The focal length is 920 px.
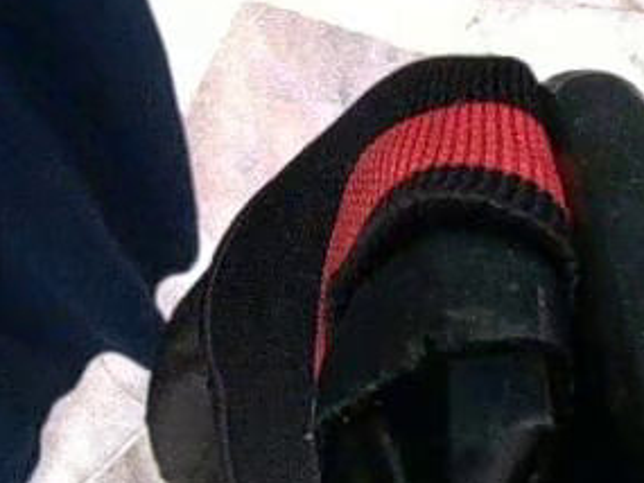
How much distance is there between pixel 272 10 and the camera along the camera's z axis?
83.1 centimetres

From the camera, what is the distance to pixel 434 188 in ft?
0.200

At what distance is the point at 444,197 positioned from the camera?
0.197ft

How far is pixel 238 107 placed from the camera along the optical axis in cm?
79.6

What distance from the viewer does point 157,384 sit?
0.384 feet

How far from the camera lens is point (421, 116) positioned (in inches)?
2.74

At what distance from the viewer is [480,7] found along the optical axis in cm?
84.5
